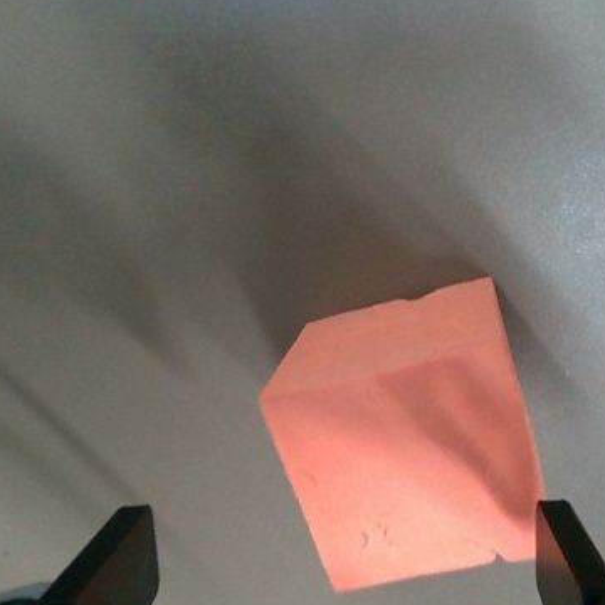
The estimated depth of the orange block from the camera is 15.9 centimetres.
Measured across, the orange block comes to 6.2 centimetres.
